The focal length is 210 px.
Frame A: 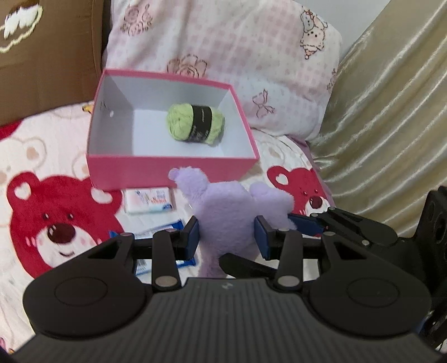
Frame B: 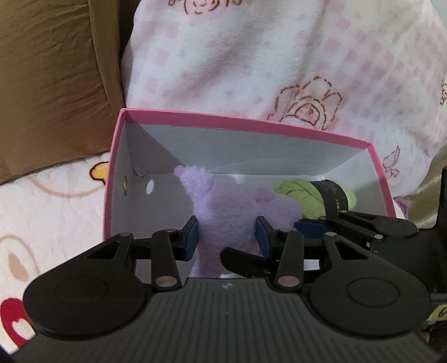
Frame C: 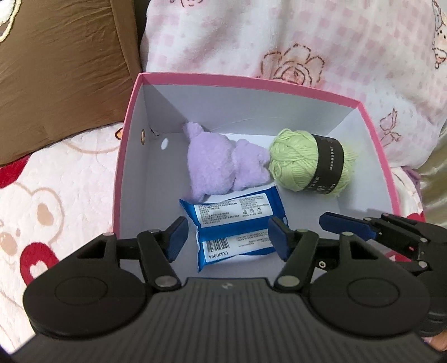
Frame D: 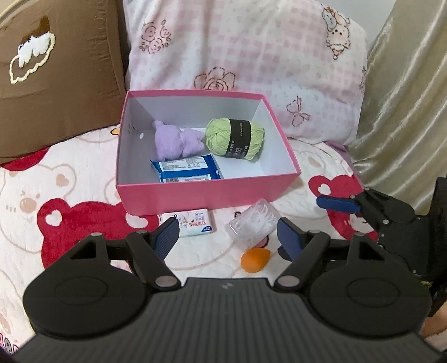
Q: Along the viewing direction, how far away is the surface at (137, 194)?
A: 0.268 meters
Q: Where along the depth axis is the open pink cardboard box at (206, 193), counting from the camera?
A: 0.308 meters
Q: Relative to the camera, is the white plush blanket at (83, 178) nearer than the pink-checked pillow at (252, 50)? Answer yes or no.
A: Yes
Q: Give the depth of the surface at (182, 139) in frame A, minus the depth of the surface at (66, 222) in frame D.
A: 0.157 meters
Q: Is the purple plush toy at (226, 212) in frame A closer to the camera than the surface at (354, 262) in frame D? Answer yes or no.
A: No
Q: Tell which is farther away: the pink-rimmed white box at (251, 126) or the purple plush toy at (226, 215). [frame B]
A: The pink-rimmed white box
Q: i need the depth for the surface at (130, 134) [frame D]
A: 0.396 meters
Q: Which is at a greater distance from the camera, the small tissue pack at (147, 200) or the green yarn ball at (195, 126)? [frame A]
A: The green yarn ball
